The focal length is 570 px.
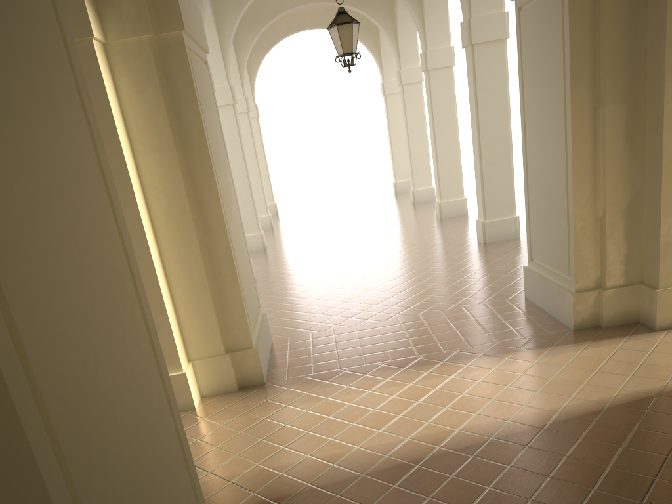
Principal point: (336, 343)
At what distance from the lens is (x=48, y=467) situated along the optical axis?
1.74 metres

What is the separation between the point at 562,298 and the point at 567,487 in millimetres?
3267

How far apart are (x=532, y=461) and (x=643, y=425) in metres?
0.98

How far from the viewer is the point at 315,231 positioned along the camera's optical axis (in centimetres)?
1640

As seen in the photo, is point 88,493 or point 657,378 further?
point 657,378

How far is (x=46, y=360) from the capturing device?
1841 mm

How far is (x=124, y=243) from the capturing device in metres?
2.76

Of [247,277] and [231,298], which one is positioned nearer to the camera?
[231,298]

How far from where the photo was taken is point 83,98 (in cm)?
255

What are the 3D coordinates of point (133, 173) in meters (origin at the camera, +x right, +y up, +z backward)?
(-1.91, 1.61, -5.43)

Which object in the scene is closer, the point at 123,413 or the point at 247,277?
the point at 123,413

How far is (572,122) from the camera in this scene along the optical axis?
226 inches

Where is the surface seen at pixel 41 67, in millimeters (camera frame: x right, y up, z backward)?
(-1113, 1043, -2174)

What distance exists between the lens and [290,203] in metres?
25.6

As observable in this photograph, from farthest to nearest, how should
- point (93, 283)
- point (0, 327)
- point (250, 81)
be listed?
point (250, 81) > point (93, 283) > point (0, 327)

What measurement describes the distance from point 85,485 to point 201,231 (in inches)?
170

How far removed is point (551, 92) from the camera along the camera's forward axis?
19.9 feet

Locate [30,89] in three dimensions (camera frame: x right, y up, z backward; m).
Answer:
(-1.09, 0.91, -2.05)

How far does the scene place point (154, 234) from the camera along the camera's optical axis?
578 centimetres

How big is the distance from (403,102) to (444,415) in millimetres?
14903

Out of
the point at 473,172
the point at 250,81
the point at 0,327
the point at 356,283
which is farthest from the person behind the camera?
the point at 473,172

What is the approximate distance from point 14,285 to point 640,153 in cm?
597

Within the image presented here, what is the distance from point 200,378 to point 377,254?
6588 millimetres
